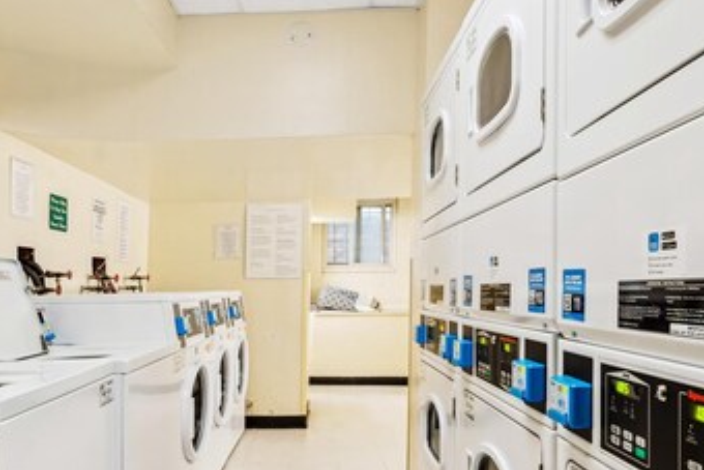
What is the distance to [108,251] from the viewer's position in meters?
3.50

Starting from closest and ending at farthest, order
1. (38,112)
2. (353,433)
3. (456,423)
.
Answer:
(456,423)
(38,112)
(353,433)

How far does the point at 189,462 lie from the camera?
217 cm

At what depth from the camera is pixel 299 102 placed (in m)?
2.74

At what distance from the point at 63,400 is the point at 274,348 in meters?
3.08

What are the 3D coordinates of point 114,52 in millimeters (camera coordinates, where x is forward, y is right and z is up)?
(2517, -1166, 870)

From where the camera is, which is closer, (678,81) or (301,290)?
(678,81)

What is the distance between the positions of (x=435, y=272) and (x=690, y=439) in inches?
53.5

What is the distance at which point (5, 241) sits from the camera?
2307mm

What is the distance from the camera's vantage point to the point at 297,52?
9.16 feet

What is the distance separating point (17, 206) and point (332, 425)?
3003 mm

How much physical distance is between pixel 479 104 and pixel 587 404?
935 millimetres

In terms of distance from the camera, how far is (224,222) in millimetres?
4278

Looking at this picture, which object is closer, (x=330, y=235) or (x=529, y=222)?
(x=529, y=222)

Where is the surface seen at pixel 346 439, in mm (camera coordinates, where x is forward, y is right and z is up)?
(3942, -62, -1618)

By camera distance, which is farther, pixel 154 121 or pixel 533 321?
pixel 154 121

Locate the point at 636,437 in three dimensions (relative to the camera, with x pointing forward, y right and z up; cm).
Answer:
(76, 40, -29)

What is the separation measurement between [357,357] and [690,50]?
18.9 feet

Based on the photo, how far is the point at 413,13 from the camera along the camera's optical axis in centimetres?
285

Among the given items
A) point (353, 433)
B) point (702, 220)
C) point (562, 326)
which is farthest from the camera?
point (353, 433)

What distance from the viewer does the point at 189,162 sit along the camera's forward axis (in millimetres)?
3106

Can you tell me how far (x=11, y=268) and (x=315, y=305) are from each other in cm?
474

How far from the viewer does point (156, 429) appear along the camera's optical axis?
5.67 ft
